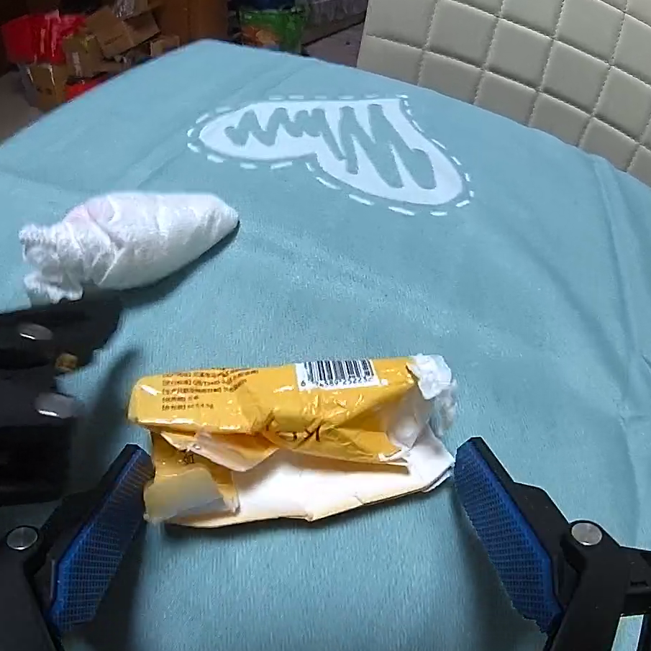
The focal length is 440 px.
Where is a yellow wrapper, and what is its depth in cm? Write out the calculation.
Location: (349, 411)
Edges: (136, 422), (429, 409)
Span in pixels = sqrt((429 - 136)^2 + (422 - 409)^2) = 293 px
Real span ≈ 8.0 cm
Depth = focal length * real span / span in pixels = 440 * 8.0 / 293 = 12.0 cm
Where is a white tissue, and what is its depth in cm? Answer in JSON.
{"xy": [121, 239], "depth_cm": 14.2}
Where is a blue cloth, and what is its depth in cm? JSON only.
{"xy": [636, 372], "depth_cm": 15.7}
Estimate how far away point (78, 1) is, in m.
1.561
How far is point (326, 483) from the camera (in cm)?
11.5
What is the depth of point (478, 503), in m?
0.099
